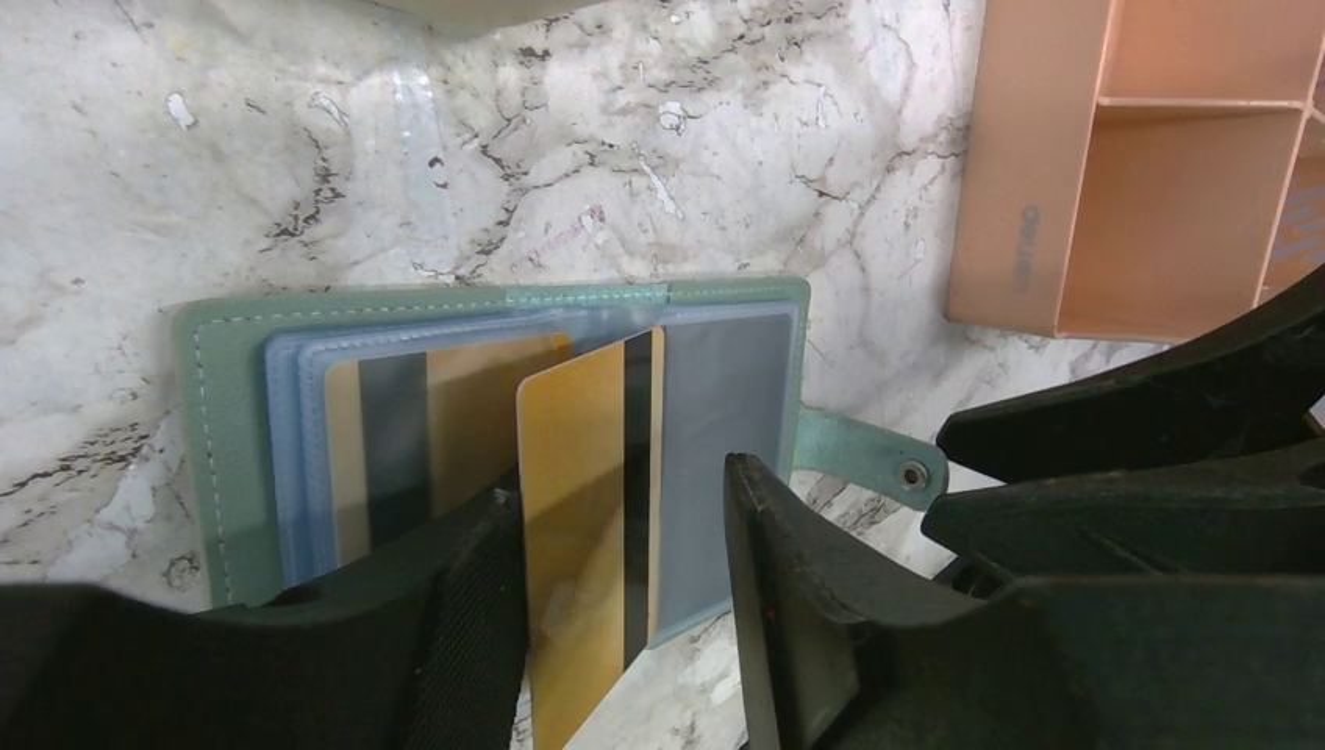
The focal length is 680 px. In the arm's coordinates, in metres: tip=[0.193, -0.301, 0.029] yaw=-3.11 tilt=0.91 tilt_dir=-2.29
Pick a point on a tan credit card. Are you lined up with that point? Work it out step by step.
Tan credit card: at (591, 402)
Going straight down, the gripper lands at: (625, 463)
Error right in the image ≈ -0.011 m
Error up in the image ≈ 0.016 m
Image right, in the arm's axes = (cos(yaw), sin(yaw)) = (cos(-3.11), sin(-3.11)) = (-1.000, -0.032)
Image up, in the arm's axes = (-sin(yaw), cos(yaw)) = (0.032, -1.000)
Move = error right · image right + error up · image up = -0.011 · (-1.000, -0.032) + 0.016 · (0.032, -1.000) = (0.012, -0.016) m
Target = tip + move = (0.193, -0.301) + (0.012, -0.016) = (0.205, -0.317) m
Distance to move = √(0.012² + (-0.016)²) = 0.02000 m
Lined up (within 0.02 m)? 0.02000 ≥ 0.02, so no
